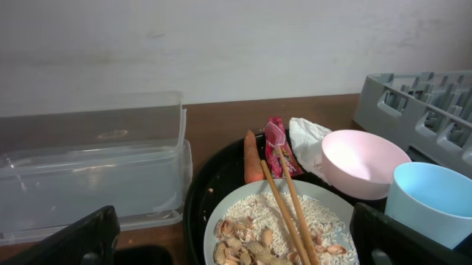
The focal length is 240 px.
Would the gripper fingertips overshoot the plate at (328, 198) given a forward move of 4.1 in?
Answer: No
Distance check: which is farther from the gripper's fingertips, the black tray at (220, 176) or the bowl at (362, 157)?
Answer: The bowl
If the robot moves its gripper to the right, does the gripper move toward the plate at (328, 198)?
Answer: Yes
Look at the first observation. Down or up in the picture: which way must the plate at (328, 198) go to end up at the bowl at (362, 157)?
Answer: Up
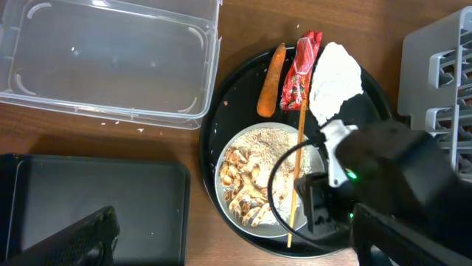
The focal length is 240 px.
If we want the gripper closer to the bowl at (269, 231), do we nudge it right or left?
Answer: Right
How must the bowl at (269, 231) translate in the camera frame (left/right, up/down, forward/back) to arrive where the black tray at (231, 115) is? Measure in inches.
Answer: Left 2.5 in, up 7.6 in and forward 0.6 in
